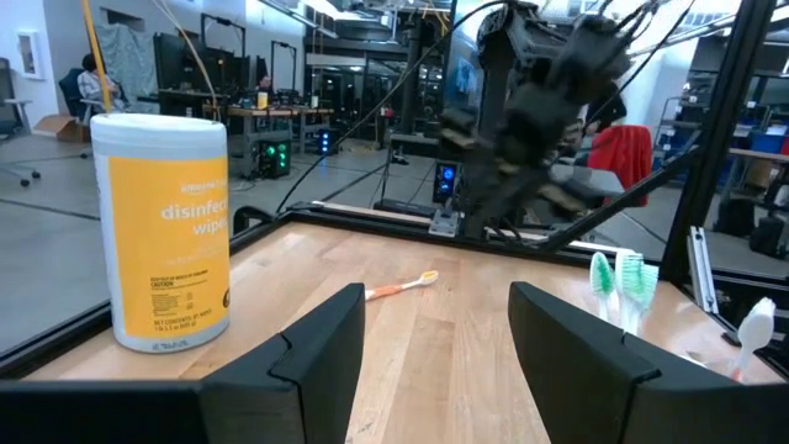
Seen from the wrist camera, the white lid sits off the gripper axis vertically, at 1.8 centimetres up.
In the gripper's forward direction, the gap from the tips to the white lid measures 22.7 centimetres.
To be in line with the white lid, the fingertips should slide 20.6 centimetres to the left.
